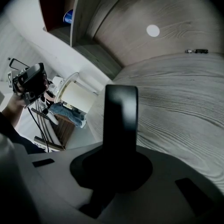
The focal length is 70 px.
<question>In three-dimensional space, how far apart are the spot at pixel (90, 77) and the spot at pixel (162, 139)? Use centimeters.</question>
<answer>About 127.2 cm.</answer>
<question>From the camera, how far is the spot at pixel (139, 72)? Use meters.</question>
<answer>About 0.248 m.</answer>
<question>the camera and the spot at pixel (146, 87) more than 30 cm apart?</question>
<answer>No.</answer>
